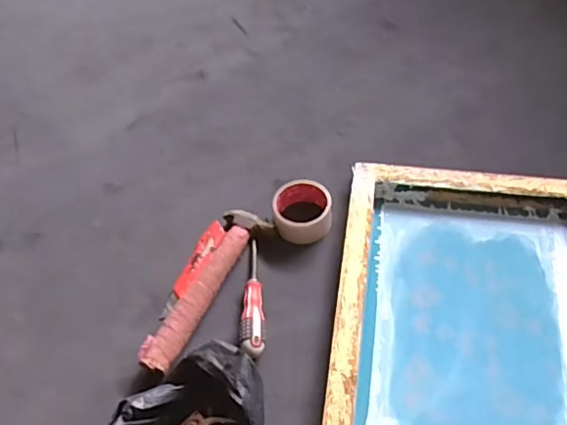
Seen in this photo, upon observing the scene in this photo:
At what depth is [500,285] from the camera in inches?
28.73

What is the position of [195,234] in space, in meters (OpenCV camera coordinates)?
(-0.133, 0.033, 0.830)

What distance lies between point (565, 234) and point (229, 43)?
0.700 meters

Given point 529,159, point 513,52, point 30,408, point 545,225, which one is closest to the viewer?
point 30,408

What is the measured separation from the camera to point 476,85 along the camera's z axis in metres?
0.977

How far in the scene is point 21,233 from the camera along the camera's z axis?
32.92 inches

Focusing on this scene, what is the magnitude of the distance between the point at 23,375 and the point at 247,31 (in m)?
0.738

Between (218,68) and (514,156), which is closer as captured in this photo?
(514,156)

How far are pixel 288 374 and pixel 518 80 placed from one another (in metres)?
0.688

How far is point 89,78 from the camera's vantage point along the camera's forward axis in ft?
3.405

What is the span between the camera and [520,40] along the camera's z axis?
1.038 metres

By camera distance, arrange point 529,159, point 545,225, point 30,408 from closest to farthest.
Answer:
point 30,408, point 545,225, point 529,159

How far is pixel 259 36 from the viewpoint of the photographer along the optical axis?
1.086 m

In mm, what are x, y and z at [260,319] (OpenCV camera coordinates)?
(-29, 138, 700)

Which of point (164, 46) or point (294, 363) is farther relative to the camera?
point (164, 46)

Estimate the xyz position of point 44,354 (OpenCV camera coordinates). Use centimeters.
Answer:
(-31.6, 18.9, 73.4)

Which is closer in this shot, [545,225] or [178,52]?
[545,225]

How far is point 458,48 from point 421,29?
9.0 centimetres

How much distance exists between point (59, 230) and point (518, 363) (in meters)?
0.672

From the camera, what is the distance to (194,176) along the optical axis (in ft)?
2.904

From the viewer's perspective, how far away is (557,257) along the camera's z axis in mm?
746

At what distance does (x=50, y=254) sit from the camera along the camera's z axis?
819 mm

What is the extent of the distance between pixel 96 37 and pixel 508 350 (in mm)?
948
